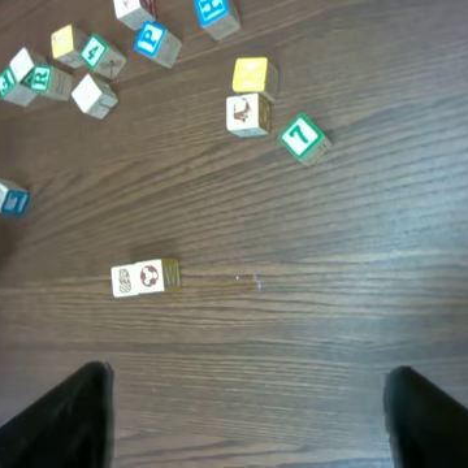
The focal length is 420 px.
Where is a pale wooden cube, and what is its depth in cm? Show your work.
Location: (246, 108)
Opposite edges: (226, 115), (269, 115)
Size in pixels = 269 - 226 = 43 px
Actual size ≈ 3.8 cm
Depth = focal length * actual size / size in pixels = 420 * 3.8 / 43 = 37.1 cm
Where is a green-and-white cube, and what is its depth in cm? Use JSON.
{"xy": [104, 59], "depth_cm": 43.8}
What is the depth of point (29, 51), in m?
0.480
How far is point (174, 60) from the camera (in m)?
0.434
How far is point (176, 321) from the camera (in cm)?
42.3
